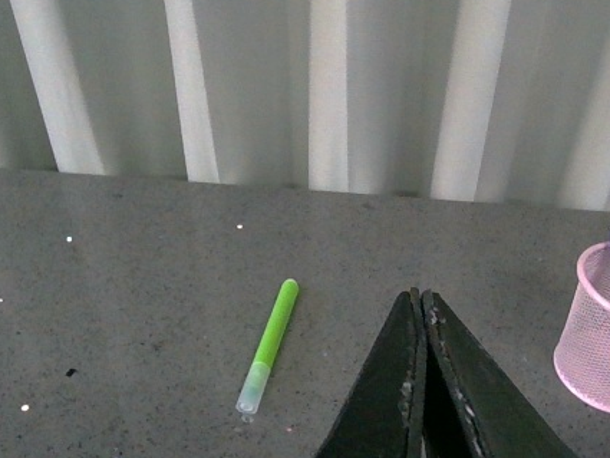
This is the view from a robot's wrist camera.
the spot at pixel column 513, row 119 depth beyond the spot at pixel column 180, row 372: 14.3 cm
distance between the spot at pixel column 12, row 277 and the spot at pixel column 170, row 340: 17.8 cm
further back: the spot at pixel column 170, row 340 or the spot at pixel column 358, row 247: The spot at pixel column 358, row 247
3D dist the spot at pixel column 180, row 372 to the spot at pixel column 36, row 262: 21.1 cm
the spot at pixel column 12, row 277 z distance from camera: 54.7 cm
